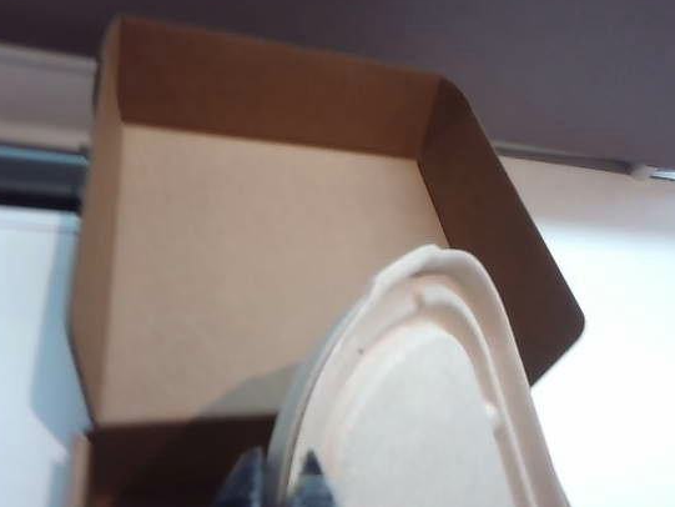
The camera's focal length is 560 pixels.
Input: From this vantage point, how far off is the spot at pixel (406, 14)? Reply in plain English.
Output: The picture puts the spot at pixel (406, 14) at a depth of 16.4in.
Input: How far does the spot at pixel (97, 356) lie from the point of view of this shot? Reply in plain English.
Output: The spot at pixel (97, 356) lies at roughly 9.2in from the camera.
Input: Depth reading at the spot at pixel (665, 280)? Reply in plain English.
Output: In camera coordinates, the spot at pixel (665, 280) has a depth of 20.5in.
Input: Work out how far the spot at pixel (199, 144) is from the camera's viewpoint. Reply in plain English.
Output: Along the camera's viewing axis, the spot at pixel (199, 144) is 13.3in out.
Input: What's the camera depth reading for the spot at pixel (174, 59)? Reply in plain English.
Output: Along the camera's viewing axis, the spot at pixel (174, 59) is 12.3in out.
